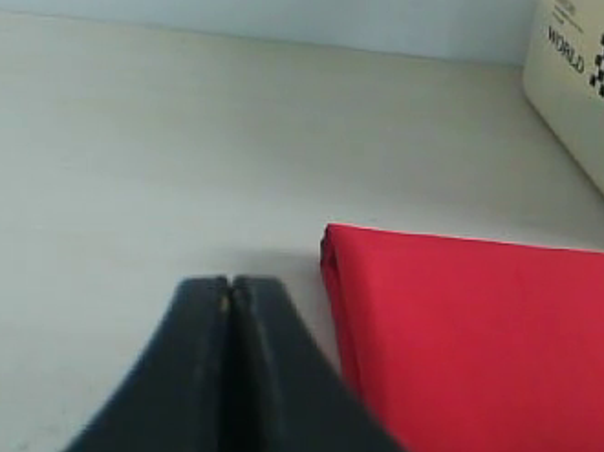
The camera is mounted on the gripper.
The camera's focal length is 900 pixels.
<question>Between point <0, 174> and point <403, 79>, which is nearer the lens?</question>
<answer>point <0, 174></answer>
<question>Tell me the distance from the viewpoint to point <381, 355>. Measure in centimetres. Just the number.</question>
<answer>38.8</answer>
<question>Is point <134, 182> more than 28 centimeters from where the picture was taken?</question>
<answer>yes</answer>
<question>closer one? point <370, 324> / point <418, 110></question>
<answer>point <370, 324></answer>
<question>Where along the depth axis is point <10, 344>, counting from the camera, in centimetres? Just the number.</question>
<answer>38.8</answer>
